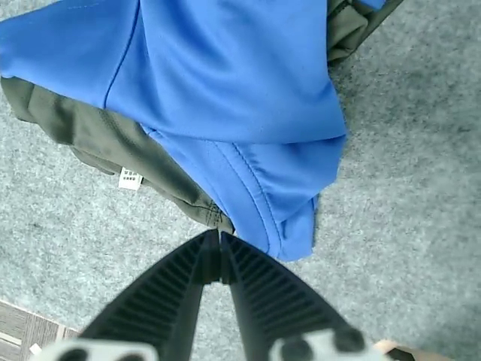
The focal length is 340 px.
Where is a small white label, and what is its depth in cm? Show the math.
Location: (131, 180)
Edge pixels: (120, 177), (141, 182)
Apparent size = √((141 − 120)² + (182 − 177)²) = 22 px
Physical size ≈ 1.5 cm
Distance from the camera = focal length × physical size / apparent size = 340 × 1.5 / 22 = 23.2 cm
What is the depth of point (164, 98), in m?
0.164
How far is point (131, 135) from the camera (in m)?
0.195
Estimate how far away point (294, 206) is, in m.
0.211
